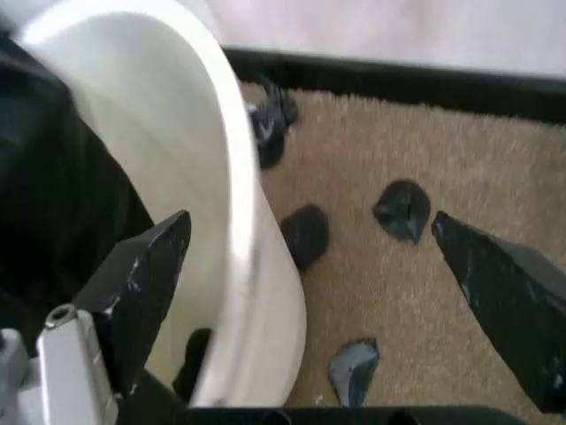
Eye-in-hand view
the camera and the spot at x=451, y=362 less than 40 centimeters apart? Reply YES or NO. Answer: YES
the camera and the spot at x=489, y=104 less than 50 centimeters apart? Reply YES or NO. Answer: YES
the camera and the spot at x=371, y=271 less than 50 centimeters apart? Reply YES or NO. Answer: YES
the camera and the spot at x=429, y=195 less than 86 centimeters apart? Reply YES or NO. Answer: YES
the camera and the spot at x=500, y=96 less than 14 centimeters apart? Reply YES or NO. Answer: NO
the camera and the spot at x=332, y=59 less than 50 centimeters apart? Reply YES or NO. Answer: YES
